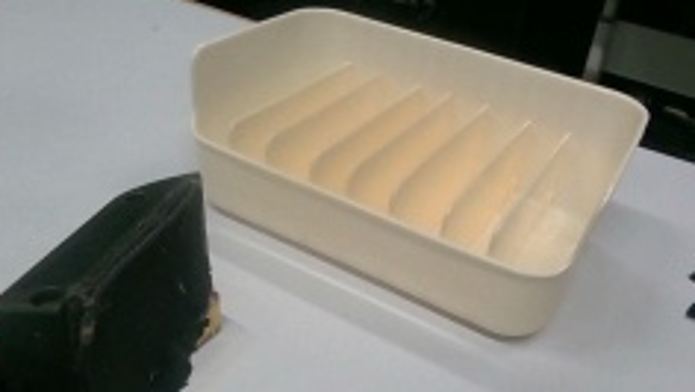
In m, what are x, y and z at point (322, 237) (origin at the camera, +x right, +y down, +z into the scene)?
(-0.013, 0.022, 0.345)

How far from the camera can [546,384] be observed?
0.30 metres

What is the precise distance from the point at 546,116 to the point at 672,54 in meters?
1.52

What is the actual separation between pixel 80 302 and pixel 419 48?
36.8 centimetres

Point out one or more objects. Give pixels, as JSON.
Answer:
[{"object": "box", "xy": [207, 316]}, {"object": "tray", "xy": [413, 163]}]

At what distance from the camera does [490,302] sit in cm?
30.2

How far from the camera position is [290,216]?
1.153 feet

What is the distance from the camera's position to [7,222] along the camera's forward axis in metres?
0.37

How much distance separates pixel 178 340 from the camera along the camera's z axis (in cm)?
8.8

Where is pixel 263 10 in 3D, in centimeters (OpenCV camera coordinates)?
(-21.9, -49.4, 171.1)

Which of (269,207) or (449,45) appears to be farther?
(449,45)

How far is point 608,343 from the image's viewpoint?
1.050 ft

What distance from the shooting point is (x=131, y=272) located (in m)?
0.08

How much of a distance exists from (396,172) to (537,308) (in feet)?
0.34

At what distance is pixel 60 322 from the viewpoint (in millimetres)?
67

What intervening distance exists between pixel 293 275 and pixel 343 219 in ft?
0.15

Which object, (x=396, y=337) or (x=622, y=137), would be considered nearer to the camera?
(x=396, y=337)

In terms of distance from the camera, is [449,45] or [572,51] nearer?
[449,45]
